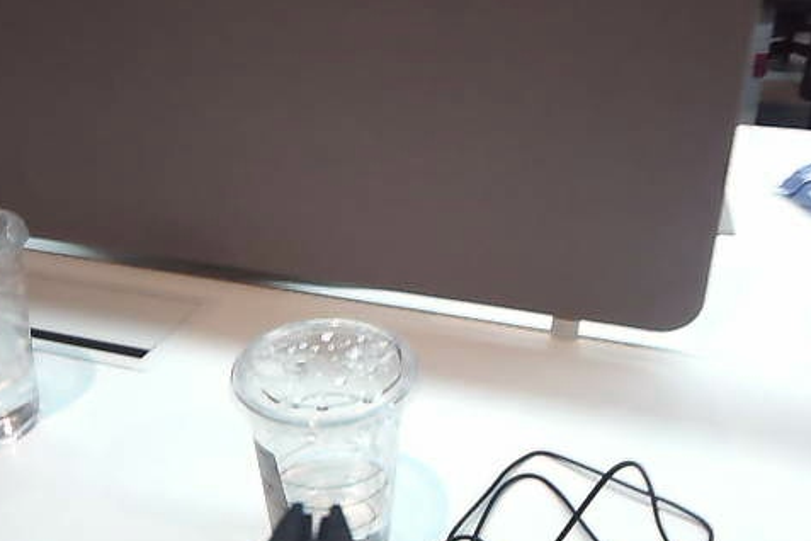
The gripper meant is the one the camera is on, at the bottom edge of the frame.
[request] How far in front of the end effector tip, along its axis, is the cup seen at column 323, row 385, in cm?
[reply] 22.6
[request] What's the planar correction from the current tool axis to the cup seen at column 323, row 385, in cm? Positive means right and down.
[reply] (-3.0, 18.1)
